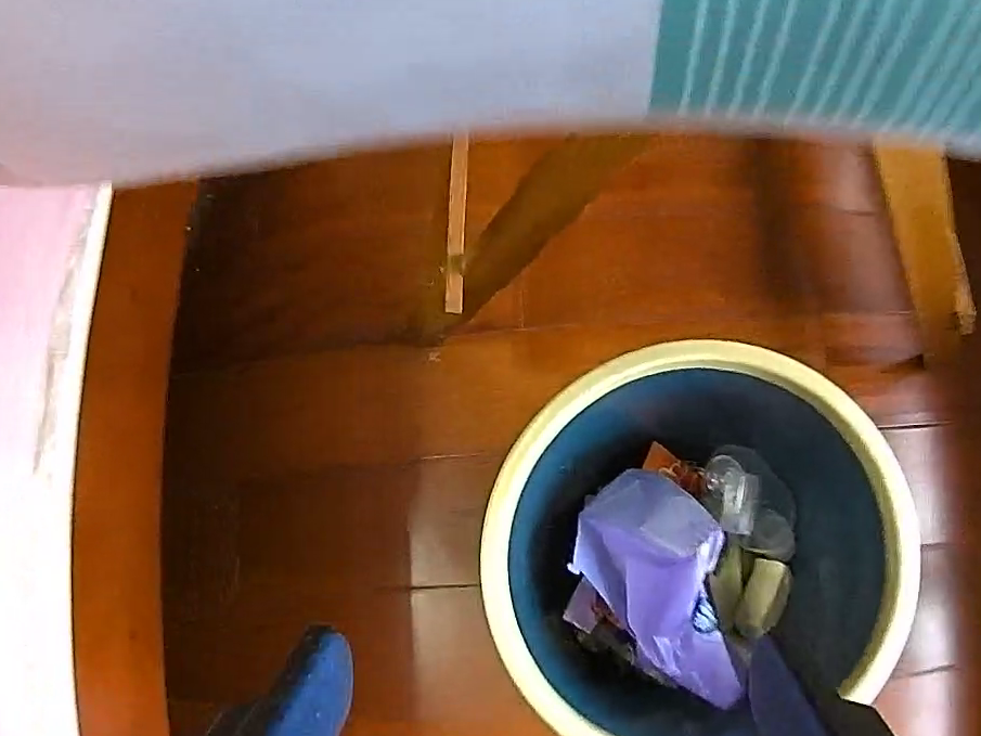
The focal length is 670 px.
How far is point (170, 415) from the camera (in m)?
0.648
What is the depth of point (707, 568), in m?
0.401
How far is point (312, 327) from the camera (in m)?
0.654
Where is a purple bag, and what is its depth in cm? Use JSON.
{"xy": [650, 543], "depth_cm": 40.6}
